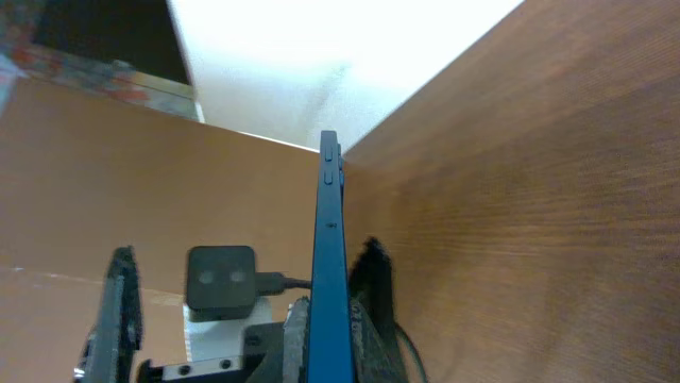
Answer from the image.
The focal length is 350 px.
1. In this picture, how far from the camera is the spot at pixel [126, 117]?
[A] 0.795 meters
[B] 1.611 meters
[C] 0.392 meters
A
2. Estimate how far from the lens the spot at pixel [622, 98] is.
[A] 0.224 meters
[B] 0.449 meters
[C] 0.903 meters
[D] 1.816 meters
A
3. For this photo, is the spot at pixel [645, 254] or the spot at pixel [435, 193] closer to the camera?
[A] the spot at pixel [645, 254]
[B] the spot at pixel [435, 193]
A
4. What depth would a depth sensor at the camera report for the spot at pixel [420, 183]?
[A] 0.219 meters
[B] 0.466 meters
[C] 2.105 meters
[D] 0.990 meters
B
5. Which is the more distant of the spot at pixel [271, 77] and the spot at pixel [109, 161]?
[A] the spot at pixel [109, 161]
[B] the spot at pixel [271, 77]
A
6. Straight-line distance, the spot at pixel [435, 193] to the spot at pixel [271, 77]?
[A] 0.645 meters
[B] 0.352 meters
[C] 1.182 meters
B
